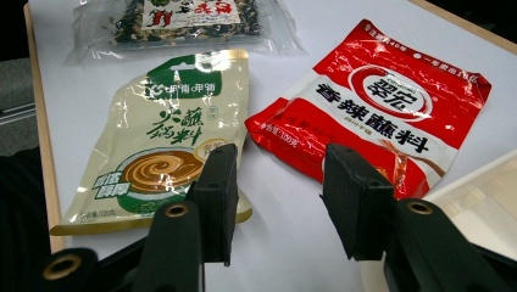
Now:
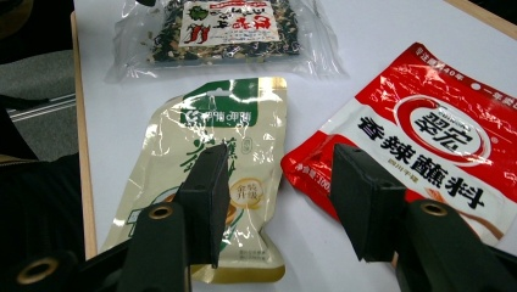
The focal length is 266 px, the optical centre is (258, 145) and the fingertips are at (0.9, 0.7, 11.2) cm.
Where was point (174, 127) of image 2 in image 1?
[140, 100]
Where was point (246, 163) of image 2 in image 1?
[212, 128]
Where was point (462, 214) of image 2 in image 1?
[410, 157]
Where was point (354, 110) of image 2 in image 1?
[312, 79]
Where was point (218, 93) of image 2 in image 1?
[182, 67]
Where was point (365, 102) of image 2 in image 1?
[322, 73]
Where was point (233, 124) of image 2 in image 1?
[198, 94]
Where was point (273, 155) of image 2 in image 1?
[238, 119]
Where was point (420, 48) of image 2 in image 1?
[368, 24]
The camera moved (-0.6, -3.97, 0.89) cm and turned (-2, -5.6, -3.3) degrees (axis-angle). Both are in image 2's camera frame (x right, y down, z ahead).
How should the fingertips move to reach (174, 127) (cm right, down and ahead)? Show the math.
In image 1: (140, 100)
Lens distortion: small
Corrected for the turn = (140, 100) rotated by (2, 5.6, 3.3) degrees = (172, 86)
Shift in y = 86 − 127 = -41 px
Pixels from centre = 86 − 145 = -59 px
Depth = (focal length × move down − pixels from centre × move ahead) ÷ shift = (266 × (-3.97) − (-59) × 0.89) ÷ (-41) = (-1056.02 − (-52.51)) ÷ (-41) = -1003.51 ÷ (-41) = 24.5 cm
Right of the camera = (x − centre x) × depth ÷ focal length = (174 − 258) × 24.5 ÷ 266 = -7.7 cm
Down from the camera = (y − centre y) × depth ÷ focal length = (127 − 145) × 24.5 ÷ 266 = -1.7 cm
From the fingertips = (right, down, depth) − fingertips = (-7.7, -1.7, 24.5) − (0.9, 0.7, 11.2) = (-8.6, -2.4, 13.3) cm
Between the fingers? no
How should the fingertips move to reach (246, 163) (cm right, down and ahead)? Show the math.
In image 1: (212, 128)
Lens distortion: small
Corrected for the turn = (212, 128) rotated by (2, 5.6, 3.3) degrees = (240, 117)
Shift in y = 117 − 163 = -46 px
Pixels from centre = 117 − 145 = -28 px
Depth = (focal length × move down − pixels from centre × move ahead) ÷ shift = (266 × (-3.97) − (-28) × 0.89) ÷ (-46) = (-1056.02 − (-24.92)) ÷ (-46) = -1031.1 ÷ (-46) = 22.4 cm
Right of the camera = (x − centre x) × depth ÷ focal length = (246 − 258) × 22.4 ÷ 266 = -1.0 cm
Down from the camera = (y − centre y) × depth ÷ focal length = (163 − 145) × 22.4 ÷ 266 = 1.5 cm
From the fingertips = (right, down, depth) − fingertips = (-1.0, 1.5, 22.4) − (0.9, 0.7, 11.2) = (-1.9, 0.8, 11.2) cm
Between the fingers? no
